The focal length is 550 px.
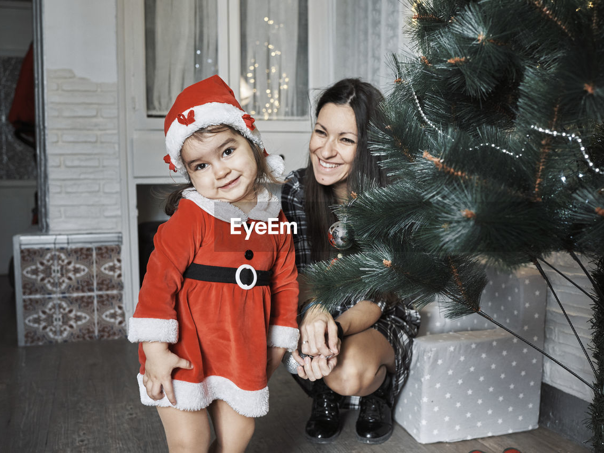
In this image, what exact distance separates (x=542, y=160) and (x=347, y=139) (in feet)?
2.98

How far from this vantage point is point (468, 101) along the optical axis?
957 mm

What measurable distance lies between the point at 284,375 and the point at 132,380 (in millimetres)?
580

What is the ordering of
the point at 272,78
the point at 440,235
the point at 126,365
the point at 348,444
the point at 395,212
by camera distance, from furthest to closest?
the point at 272,78, the point at 126,365, the point at 348,444, the point at 395,212, the point at 440,235

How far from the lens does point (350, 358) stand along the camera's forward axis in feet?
4.81

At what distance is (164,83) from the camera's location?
292 cm

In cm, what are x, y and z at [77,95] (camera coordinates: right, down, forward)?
(-107, -62, 264)

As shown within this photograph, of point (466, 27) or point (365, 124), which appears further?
point (365, 124)

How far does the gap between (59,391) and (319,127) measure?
4.37 feet

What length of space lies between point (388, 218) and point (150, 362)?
1.77 feet

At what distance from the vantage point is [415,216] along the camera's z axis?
892 millimetres

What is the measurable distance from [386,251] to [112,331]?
2160 millimetres

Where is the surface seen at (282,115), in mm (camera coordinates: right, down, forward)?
(-110, -625, 3113)

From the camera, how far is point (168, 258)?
109 centimetres

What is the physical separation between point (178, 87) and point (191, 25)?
1.10 ft

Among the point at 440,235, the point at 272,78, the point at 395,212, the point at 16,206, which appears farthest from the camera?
the point at 16,206

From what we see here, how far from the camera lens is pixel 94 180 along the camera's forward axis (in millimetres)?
2713

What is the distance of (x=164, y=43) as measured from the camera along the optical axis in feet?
9.52

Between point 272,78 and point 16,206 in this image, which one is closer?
point 272,78

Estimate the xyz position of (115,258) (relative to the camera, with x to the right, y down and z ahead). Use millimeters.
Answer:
(-921, 156, 2739)

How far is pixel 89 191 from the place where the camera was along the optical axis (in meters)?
2.72

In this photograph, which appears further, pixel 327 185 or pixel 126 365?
pixel 126 365

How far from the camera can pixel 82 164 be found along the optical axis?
2686 millimetres
